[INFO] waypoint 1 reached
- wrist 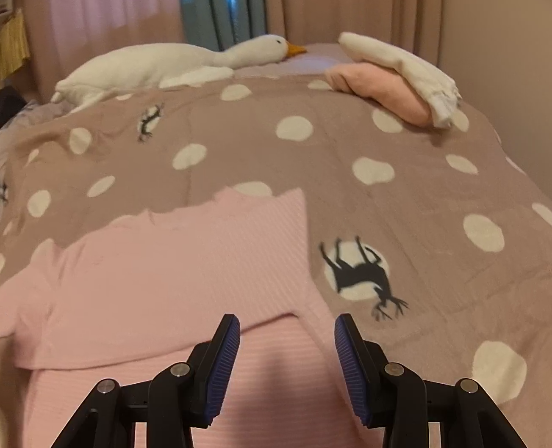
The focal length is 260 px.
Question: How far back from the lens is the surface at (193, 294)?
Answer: Around 24.1cm.

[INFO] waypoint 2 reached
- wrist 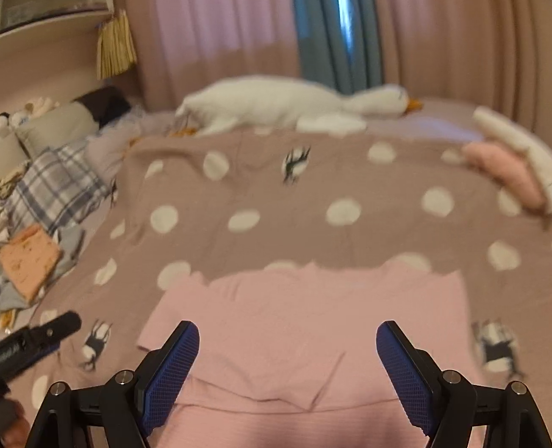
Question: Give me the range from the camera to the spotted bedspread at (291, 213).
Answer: Around 52.9cm.

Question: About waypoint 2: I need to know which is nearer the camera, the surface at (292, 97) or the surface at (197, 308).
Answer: The surface at (197, 308).

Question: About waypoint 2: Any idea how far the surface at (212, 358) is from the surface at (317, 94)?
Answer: Around 77.0cm.

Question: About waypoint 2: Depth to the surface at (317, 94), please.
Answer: Around 75.1cm.

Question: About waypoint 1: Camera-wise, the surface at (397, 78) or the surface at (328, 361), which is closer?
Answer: The surface at (328, 361).

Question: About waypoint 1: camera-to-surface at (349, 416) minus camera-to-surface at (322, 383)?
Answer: Around -2.3cm.

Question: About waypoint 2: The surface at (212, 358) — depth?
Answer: Around 28.8cm.

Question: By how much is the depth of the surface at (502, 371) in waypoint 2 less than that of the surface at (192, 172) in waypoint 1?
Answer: 24.2cm.

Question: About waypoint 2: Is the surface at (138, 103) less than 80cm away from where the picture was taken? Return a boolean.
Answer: False

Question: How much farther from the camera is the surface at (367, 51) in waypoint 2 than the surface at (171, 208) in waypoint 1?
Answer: 62.6cm.

